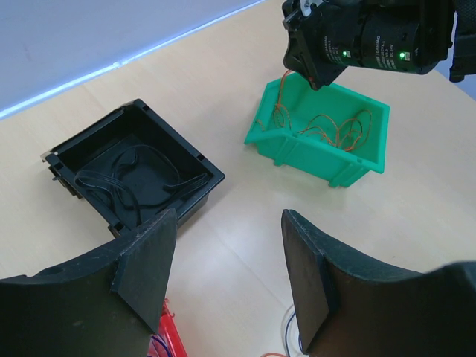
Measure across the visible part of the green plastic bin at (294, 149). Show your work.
Physical size ≈ 18.2 cm
Opposite edges: (259, 106), (384, 155)
Size in pixels = sqrt((384 - 259)^2 + (155 - 106)^2) = 134 px
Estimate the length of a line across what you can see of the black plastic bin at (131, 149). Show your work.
Physical size ≈ 11.8 cm
Opposite edges: (96, 208), (172, 128)
Size in pixels = sqrt((172 - 96)^2 + (208 - 128)^2) = 110 px
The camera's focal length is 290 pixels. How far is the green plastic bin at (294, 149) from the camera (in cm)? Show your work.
Distance = focal length * physical size / size in pixels = 290 * 18.2 / 134 = 39.4 cm
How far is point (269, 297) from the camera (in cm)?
34.8
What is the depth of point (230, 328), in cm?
32.5
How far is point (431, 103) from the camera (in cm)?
56.5
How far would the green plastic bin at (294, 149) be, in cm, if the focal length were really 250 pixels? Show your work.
Distance = focal length * physical size / size in pixels = 250 * 18.2 / 134 = 34.0 cm
